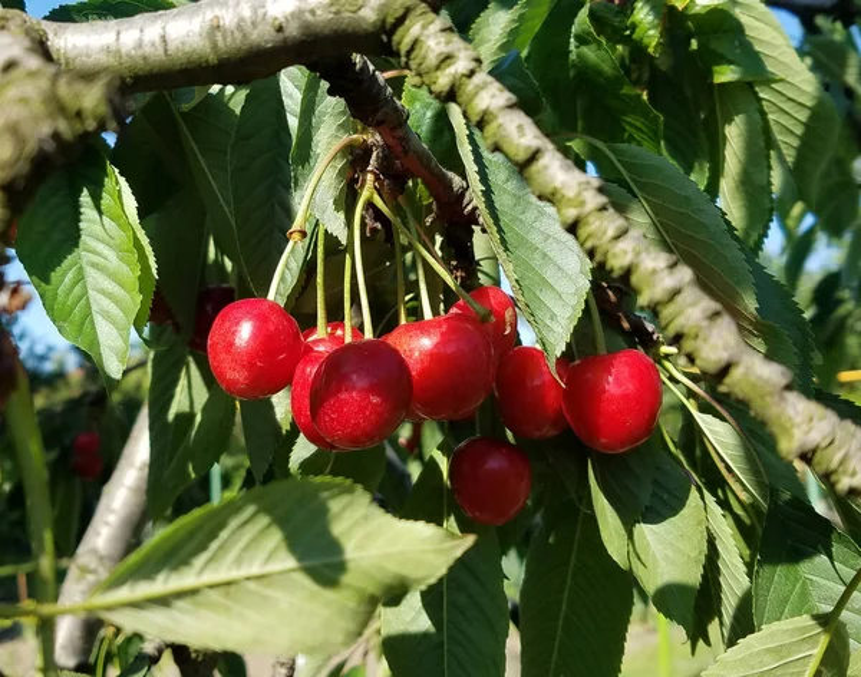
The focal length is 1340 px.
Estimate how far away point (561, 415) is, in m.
0.309
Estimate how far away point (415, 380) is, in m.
0.282
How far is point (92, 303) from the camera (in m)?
0.269
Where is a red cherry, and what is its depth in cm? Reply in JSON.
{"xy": [360, 393], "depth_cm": 26.3}
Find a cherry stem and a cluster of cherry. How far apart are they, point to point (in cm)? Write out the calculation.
Cherry stem: pixel (358, 251), depth ≈ 29.7 cm
Cluster of cherry: pixel (435, 386), depth ≈ 28.0 cm
Offset in the image plane ≈ 3.4 cm
Depth offset = 29.7 - 28.0 = 1.7 cm
Straight-line distance = √(offset in the image plane² + depth offset²) = √(3.4² + 1.7²) = 3.8 cm
